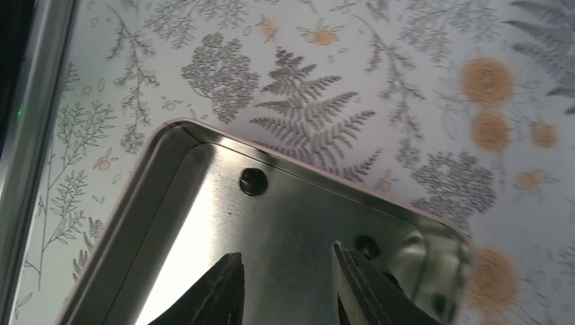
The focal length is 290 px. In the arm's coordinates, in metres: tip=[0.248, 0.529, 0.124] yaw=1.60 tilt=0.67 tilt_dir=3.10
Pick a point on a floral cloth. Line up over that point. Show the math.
Floral cloth: at (410, 93)
Spot straight below the gripper: (288, 249)
Error right in the picture ≈ 0.094 m
Error up in the picture ≈ 0.114 m
Picture right, in the arm's axes = (cos(yaw), sin(yaw)) = (cos(1.60), sin(1.60)) = (-0.029, 1.000)
Picture up, in the arm's axes = (-sin(yaw), cos(yaw)) = (-1.000, -0.029)
Move = error right × picture right + error up × picture up = 0.094 × (-0.029, 1.000) + 0.114 × (-1.000, -0.029) = (-0.117, 0.091) m
New position = tip + move = (0.248, 0.529) + (-0.117, 0.091) = (0.131, 0.620) m
Length of the move = √((-0.117)² + 0.091²) = 0.148 m
Lined up to begin with (within 0.02 m)? 0.148 ≥ 0.02, so no
